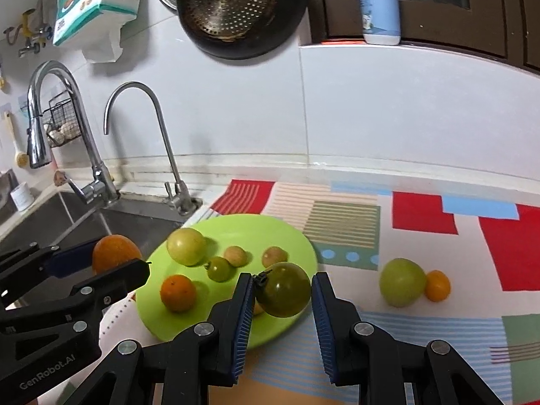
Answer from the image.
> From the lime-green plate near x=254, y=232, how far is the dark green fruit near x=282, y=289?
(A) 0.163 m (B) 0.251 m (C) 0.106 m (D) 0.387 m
(B) 0.251 m
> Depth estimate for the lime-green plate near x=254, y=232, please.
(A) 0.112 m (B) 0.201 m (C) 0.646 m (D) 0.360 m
(D) 0.360 m
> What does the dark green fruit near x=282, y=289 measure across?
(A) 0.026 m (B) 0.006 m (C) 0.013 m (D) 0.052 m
(A) 0.026 m
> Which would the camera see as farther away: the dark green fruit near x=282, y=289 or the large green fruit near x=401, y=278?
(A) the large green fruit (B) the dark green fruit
(A) the large green fruit
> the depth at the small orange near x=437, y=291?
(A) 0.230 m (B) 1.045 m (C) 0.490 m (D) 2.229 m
(A) 0.230 m
